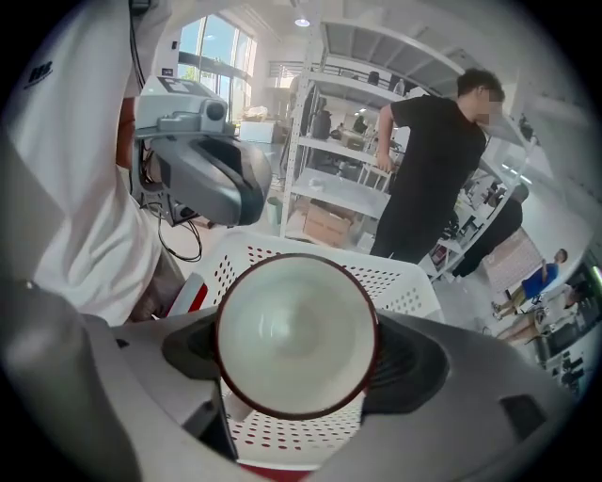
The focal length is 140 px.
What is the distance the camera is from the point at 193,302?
0.141 meters

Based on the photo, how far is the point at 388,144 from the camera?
28.85 inches

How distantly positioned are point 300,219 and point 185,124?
155.4cm

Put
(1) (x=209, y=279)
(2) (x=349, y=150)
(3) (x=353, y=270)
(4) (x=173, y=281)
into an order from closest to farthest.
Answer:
(1) (x=209, y=279), (3) (x=353, y=270), (4) (x=173, y=281), (2) (x=349, y=150)

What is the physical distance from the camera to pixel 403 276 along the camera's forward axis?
0.748ft

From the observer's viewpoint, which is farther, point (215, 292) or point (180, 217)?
point (215, 292)

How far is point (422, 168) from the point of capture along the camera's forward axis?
0.588 meters

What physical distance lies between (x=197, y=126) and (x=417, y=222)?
1038 millimetres

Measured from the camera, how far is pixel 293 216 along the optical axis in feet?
5.483

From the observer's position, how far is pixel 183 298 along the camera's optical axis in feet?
0.436

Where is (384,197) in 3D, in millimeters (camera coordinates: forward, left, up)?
(1408, -960, 457)

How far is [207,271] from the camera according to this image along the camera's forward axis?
17.6 centimetres

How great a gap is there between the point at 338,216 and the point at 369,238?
451mm

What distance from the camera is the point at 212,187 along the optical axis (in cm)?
6.5

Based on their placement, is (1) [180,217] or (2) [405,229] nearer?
(1) [180,217]

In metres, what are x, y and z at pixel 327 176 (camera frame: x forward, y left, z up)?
(1.463, -0.324, 0.676)

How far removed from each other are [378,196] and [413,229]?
2.506ft

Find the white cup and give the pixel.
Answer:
(295, 329)
